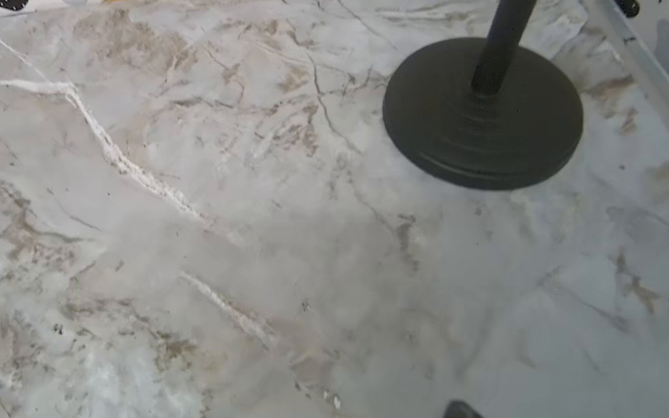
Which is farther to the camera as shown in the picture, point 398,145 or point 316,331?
point 398,145

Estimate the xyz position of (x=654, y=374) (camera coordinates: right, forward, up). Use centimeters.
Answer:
(13.6, 25.0, -6.7)

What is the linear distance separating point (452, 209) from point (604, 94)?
0.132 metres

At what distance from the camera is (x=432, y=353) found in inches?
9.70

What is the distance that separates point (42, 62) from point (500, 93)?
0.365m

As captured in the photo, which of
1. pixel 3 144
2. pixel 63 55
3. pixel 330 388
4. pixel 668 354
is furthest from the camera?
pixel 63 55

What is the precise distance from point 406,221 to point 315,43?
16.2 centimetres

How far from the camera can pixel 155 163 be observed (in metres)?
0.296

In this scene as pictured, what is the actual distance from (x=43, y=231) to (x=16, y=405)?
0.331ft

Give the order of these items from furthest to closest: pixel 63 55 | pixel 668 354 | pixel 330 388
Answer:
pixel 63 55 → pixel 668 354 → pixel 330 388

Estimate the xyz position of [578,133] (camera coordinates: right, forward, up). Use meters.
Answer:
(0.135, 0.303, 0.043)

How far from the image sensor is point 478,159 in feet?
0.950

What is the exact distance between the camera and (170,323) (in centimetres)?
24.2

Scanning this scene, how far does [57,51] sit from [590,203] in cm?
41.2

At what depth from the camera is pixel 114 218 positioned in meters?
0.273

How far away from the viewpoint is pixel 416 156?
29.7cm

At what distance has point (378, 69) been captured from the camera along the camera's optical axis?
34.6cm

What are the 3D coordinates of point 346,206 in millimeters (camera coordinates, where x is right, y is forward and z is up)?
(4, 286, 2)

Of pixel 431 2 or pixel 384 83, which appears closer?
pixel 384 83

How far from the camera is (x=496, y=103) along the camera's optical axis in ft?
1.002

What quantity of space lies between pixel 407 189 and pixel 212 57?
0.607 feet

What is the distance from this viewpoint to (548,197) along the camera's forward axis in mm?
296
